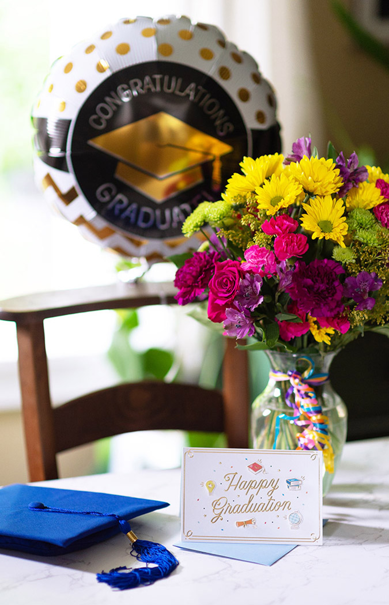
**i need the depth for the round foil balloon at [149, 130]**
Roughly 1.57 m.

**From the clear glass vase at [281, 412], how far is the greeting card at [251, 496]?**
Roughly 0.17 m.

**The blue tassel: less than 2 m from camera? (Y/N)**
Y.

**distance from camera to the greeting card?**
Roughly 1.28 m.

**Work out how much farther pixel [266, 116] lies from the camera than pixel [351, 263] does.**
Roughly 0.37 m.

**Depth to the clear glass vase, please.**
Roughly 1.40 m.

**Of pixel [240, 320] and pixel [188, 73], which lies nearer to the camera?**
Pixel [240, 320].

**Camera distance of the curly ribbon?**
Roughly 1.37 m.

